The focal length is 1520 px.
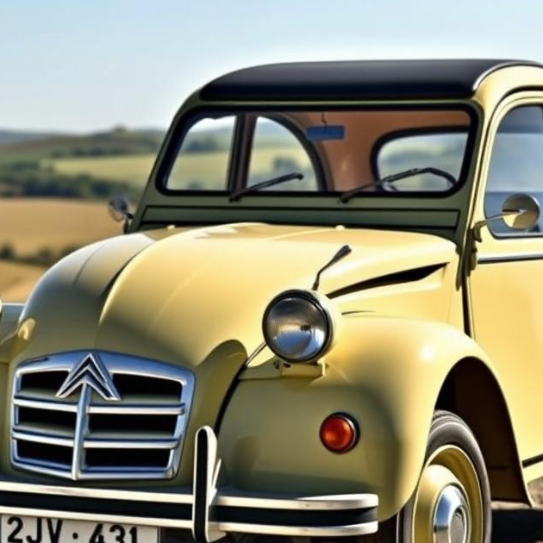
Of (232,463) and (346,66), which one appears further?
(346,66)

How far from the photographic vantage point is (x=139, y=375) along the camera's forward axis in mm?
5472

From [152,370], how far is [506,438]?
1.65 meters

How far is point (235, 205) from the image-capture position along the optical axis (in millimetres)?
7004

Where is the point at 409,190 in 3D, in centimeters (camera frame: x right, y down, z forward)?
(61, -35, 668)

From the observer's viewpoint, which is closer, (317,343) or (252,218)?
(317,343)

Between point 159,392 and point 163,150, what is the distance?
2167mm

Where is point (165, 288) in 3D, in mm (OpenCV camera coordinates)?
(-399, 63, 5759)

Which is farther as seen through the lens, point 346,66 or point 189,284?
point 346,66

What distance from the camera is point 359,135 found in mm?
7527

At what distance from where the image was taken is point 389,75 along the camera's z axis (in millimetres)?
7017

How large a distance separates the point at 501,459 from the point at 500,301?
697mm

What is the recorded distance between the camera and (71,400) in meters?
5.57

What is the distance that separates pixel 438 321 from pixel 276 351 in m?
1.03

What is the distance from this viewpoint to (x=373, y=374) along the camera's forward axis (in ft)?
17.6

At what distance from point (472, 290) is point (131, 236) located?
148cm

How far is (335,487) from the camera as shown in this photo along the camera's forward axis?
17.3 feet

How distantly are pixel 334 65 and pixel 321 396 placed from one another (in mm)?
2439

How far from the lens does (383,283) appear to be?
6.06 metres

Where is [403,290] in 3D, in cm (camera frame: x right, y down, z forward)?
(53, 7, 606)

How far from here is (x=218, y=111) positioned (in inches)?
291
